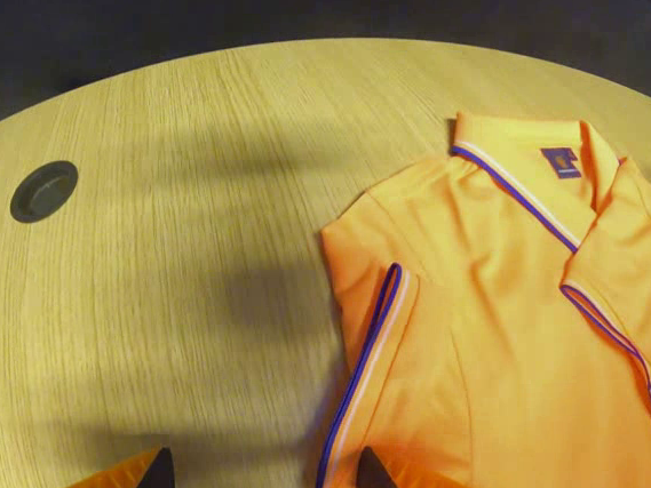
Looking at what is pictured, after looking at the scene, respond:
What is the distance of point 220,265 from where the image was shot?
0.574ft

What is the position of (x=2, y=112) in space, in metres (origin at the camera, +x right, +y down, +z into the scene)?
(-0.276, -0.159, 0.216)

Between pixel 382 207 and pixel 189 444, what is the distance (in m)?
0.167

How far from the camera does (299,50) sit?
0.875 feet

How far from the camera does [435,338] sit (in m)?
0.162

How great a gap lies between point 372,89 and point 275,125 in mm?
85

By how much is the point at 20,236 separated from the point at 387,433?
0.246 m

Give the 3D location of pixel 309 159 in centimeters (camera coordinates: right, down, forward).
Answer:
(-0.8, -5.7, 21.2)

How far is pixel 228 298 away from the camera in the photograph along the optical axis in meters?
0.167

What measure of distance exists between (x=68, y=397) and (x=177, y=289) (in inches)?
3.39

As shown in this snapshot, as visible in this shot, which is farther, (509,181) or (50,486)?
(509,181)

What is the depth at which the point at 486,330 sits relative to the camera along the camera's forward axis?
6.61 inches

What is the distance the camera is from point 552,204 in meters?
0.210

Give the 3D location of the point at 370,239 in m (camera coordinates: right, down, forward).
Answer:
(0.023, -0.003, 0.186)

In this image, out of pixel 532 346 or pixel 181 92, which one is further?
pixel 181 92

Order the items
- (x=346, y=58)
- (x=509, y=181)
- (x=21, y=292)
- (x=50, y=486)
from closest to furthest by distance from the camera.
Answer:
(x=50, y=486) < (x=21, y=292) < (x=509, y=181) < (x=346, y=58)

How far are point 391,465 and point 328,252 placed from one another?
0.379 ft

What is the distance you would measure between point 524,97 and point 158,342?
362mm

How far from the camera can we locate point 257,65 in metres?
0.253

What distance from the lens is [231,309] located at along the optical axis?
165mm

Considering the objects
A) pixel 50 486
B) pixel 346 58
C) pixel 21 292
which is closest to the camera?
pixel 50 486

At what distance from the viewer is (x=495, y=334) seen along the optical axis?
0.167m

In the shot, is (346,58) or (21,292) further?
(346,58)
